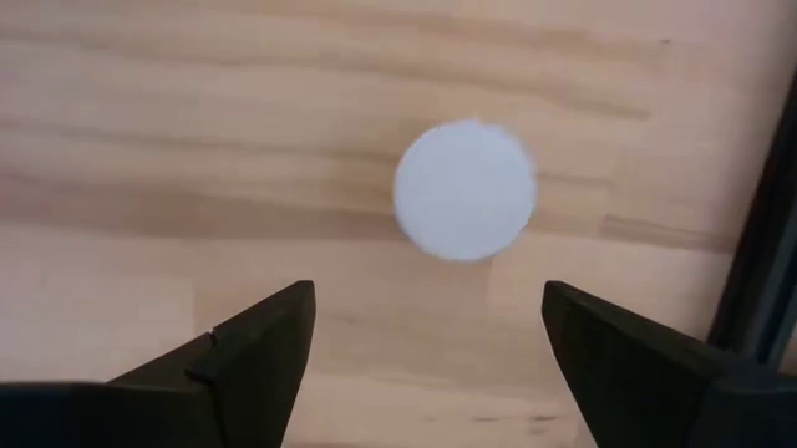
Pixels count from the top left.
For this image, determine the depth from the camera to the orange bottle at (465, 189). 0.130 m.
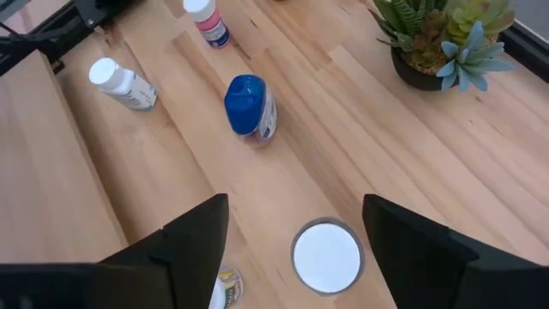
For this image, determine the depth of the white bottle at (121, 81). 0.368 m.
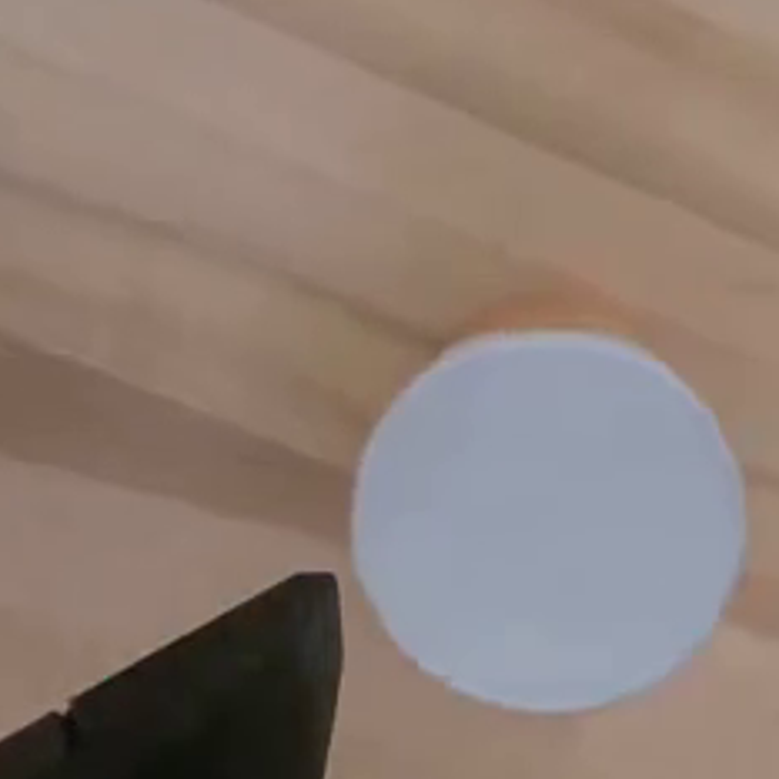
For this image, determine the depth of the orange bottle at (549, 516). 0.125 m.
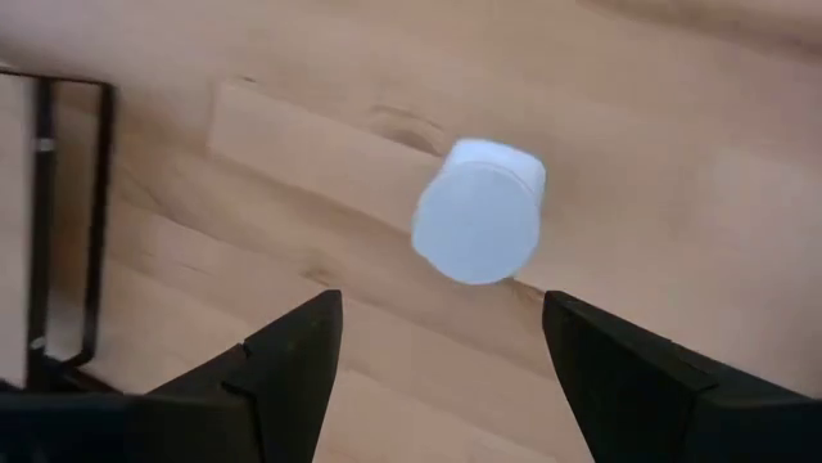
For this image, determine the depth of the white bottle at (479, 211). 0.130 m.
